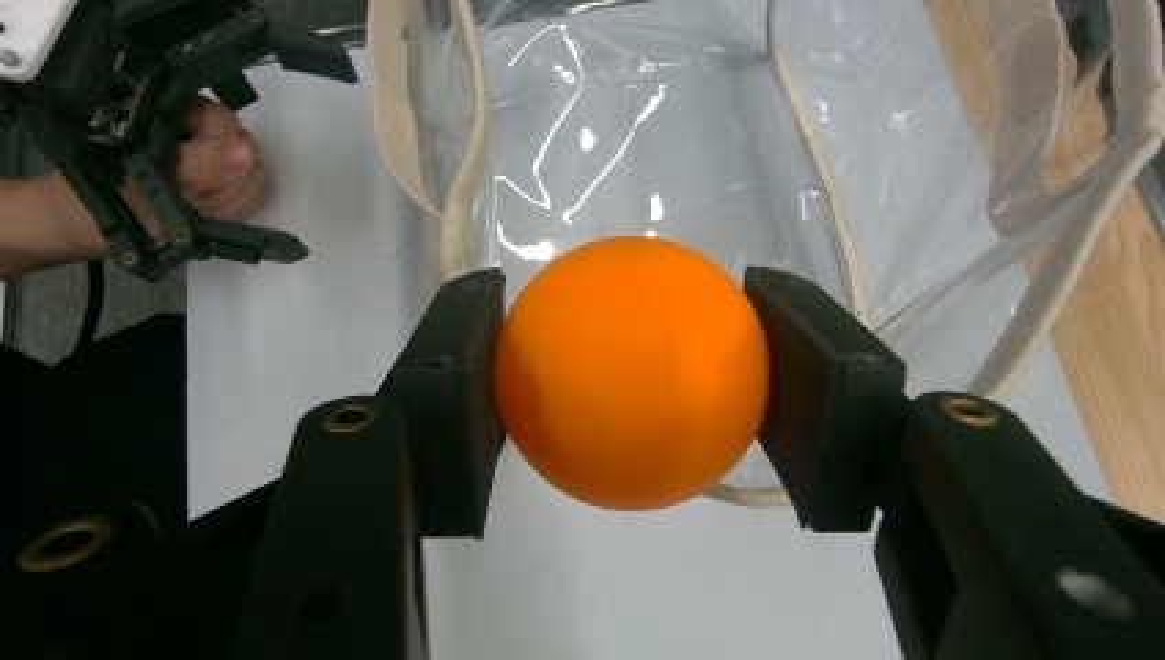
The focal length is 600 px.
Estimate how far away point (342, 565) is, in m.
0.053
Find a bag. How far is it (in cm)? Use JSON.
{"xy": [897, 147], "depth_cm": 36.2}
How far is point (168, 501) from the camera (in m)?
0.426
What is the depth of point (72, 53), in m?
0.242
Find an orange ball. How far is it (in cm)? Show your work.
Position in the image: (633, 353)
Edge pixels: (535, 277), (726, 468)
Size in pixels = √((726 − 535)² + (468 − 277)²) = 270 px
Physical size ≈ 4.2 cm
Depth = focal length × physical size / size in pixels = 600 × 4.2 / 270 = 9.3 cm
